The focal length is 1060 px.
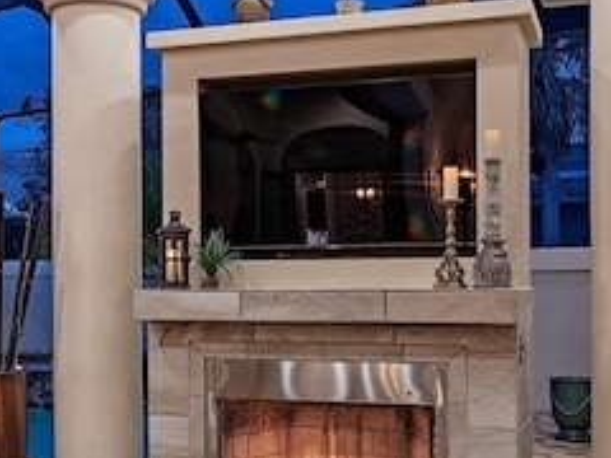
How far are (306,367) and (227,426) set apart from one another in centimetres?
45

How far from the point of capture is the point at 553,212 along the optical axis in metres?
10.9

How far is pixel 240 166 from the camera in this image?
4.68 metres

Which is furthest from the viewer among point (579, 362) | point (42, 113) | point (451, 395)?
point (42, 113)

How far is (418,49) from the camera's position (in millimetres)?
4411

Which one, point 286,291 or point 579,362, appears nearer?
point 286,291

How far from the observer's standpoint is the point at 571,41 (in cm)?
1104

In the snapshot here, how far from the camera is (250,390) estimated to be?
4.29 m

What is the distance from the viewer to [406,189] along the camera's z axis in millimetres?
4515

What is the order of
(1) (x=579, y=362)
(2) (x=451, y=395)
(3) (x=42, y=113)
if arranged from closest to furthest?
(2) (x=451, y=395) → (1) (x=579, y=362) → (3) (x=42, y=113)

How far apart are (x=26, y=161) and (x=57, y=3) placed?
1000 centimetres

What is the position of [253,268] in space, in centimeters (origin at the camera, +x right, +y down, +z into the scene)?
(-23, 17, 462)

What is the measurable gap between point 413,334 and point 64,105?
1842 millimetres

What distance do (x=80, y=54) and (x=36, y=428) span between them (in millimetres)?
6402

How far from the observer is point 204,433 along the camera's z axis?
14.2ft

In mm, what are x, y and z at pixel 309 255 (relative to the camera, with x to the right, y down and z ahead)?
(12, 117, 4568)

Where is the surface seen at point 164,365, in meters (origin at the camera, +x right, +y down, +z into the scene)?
(-0.59, 0.57, 4.39)

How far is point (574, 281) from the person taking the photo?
1028 centimetres

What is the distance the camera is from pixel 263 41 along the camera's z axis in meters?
4.57

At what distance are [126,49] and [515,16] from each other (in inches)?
66.2

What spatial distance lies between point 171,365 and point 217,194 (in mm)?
792

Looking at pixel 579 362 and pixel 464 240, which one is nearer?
pixel 464 240
